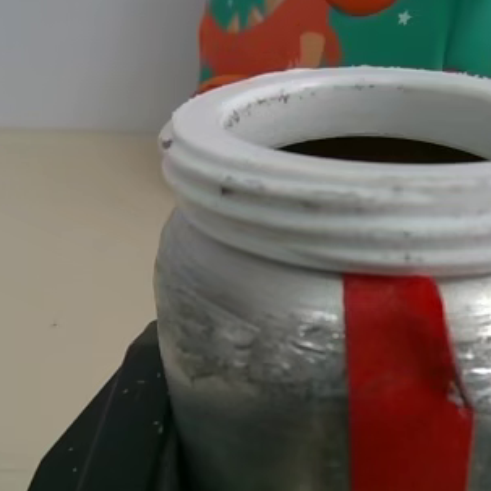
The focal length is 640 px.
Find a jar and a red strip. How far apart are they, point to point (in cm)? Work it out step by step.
Jar: pixel (273, 224), depth ≈ 5.4 cm
Red strip: pixel (409, 415), depth ≈ 5.5 cm
Difference across the image ≈ 2.0 cm
Depth difference = 5.5 - 5.4 = 0.1 cm
Straight-line distance = sqrt(difference across the image^2 + depth difference^2) = sqrt(2.0^2 + 0.1^2) = 2.0 cm
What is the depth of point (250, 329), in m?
0.056
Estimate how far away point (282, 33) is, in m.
0.412
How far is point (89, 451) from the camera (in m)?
0.064
